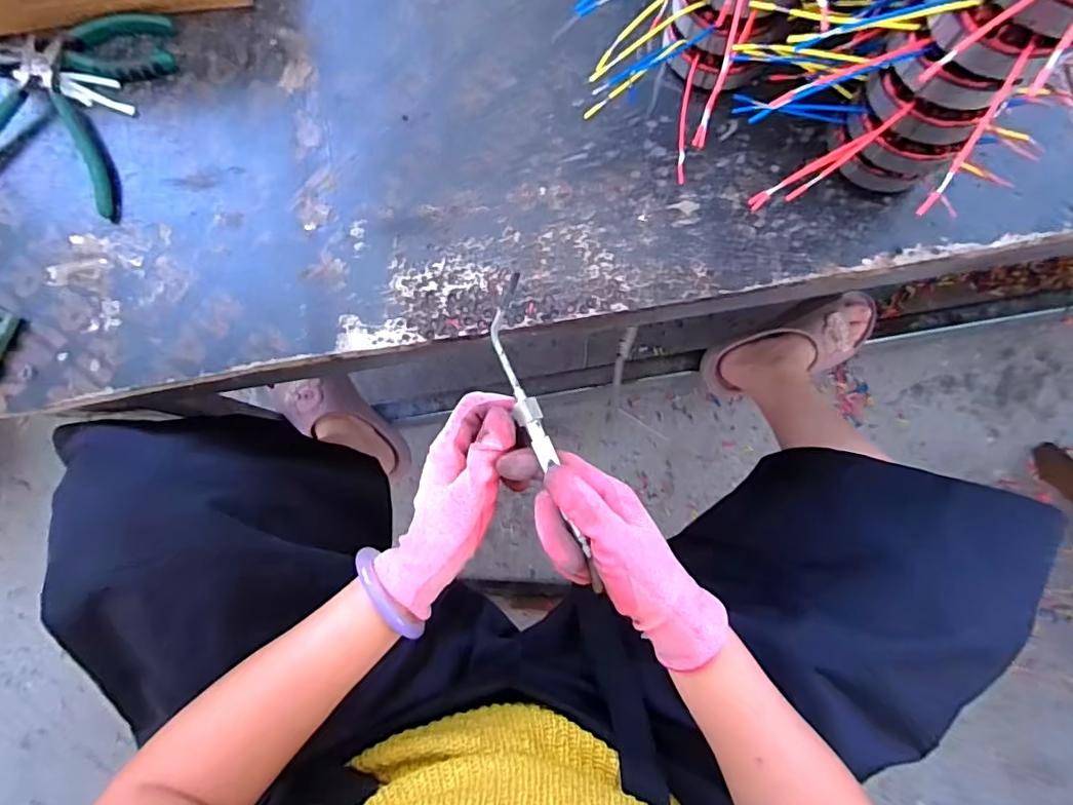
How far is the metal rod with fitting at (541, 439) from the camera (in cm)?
36.3
